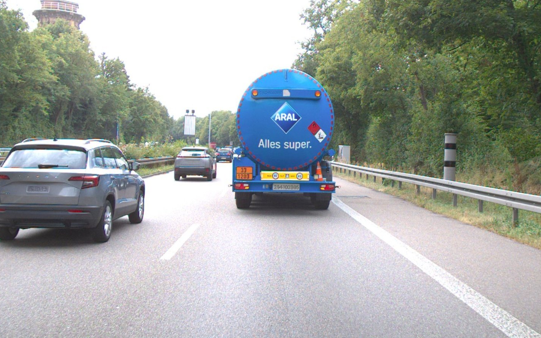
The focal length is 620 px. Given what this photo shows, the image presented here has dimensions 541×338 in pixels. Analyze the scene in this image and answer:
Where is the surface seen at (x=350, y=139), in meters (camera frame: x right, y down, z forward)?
(7.28, -2.53, 55.73)

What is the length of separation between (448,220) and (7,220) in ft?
31.3

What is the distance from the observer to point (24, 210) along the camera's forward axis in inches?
323

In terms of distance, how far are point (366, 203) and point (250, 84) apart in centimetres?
589

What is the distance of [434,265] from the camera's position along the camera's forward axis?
8373 millimetres

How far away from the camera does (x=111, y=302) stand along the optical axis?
6.23m

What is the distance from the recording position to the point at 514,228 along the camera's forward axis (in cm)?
1209

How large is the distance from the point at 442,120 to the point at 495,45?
186 inches

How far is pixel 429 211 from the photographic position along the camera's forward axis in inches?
634

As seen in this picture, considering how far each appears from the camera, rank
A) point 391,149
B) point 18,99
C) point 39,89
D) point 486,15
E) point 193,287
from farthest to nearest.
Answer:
point 39,89
point 18,99
point 391,149
point 486,15
point 193,287

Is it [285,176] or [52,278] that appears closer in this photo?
[52,278]

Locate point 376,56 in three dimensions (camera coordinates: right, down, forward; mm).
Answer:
(5525, -5621, 31939)

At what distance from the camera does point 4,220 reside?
813 cm

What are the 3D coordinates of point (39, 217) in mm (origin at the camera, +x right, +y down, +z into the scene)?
(-3054, 611, 8189)

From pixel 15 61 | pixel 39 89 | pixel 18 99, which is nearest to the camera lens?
pixel 15 61

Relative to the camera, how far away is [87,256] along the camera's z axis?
8.89 metres

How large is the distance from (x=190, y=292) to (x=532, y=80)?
653 inches

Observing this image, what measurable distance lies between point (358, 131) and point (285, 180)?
1591 inches

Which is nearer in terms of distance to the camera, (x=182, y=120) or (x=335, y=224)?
(x=335, y=224)

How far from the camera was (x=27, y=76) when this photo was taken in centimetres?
5665

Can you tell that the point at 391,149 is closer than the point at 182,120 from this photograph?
Yes

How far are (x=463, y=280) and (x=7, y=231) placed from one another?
586 cm

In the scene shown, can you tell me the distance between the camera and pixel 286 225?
1295 cm
